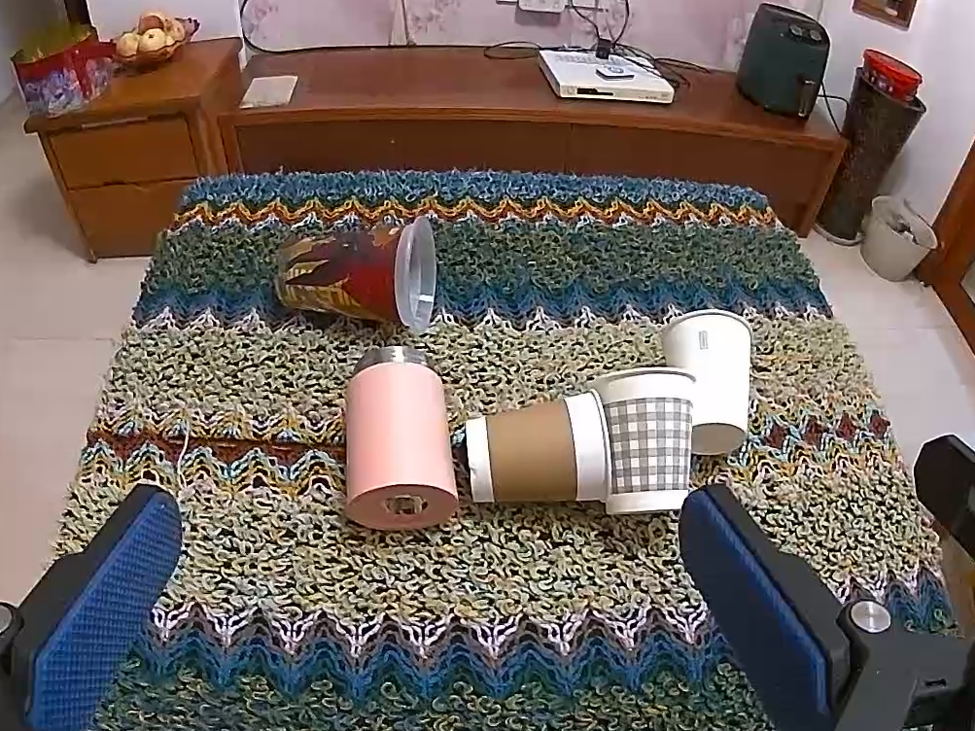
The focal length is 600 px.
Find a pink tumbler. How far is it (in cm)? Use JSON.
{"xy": [400, 450], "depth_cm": 33.0}
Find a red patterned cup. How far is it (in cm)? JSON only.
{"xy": [360, 278], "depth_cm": 43.2}
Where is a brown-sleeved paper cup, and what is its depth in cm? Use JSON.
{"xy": [535, 448], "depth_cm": 33.8}
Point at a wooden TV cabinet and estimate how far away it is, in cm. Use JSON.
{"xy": [520, 127], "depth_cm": 137.0}
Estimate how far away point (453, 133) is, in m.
1.380
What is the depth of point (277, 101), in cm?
137.7
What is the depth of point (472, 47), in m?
1.615
